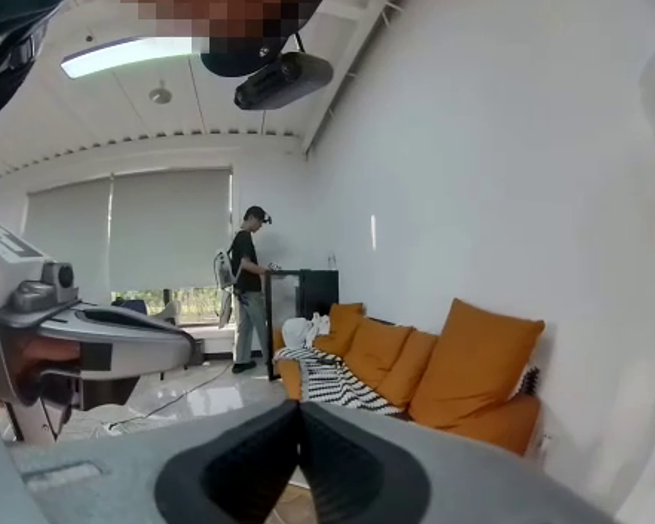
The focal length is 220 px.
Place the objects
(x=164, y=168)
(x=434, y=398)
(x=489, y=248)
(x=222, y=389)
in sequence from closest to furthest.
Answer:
(x=434, y=398)
(x=489, y=248)
(x=222, y=389)
(x=164, y=168)

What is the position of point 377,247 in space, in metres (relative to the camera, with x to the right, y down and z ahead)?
(0.381, -0.115, 1.706)

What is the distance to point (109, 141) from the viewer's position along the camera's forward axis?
213.3 cm

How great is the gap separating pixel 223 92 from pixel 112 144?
1911 mm

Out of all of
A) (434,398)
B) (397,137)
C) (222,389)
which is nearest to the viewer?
(434,398)

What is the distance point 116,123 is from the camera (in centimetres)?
190.6

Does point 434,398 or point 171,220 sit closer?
point 434,398

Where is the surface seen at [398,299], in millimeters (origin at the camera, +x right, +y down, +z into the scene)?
(475, 237, 1461)

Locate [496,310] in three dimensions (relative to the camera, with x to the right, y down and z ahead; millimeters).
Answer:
(701, 179, 817)

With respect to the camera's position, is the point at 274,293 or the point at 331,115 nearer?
the point at 274,293

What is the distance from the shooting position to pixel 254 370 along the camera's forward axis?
227.3 centimetres

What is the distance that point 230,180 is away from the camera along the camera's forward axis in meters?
3.005

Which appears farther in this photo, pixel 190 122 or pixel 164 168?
pixel 164 168

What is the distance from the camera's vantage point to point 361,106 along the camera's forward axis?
185.0 cm

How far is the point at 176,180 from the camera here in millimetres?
2764

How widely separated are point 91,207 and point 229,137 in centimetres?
234.2

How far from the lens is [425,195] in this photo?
124.5cm

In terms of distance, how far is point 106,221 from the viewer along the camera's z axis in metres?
2.351

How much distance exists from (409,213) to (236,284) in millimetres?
1810

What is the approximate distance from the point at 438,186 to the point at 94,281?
4105mm

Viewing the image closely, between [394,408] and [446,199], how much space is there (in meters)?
1.040

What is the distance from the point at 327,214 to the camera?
2685 mm

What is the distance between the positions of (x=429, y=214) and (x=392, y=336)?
27.64 inches
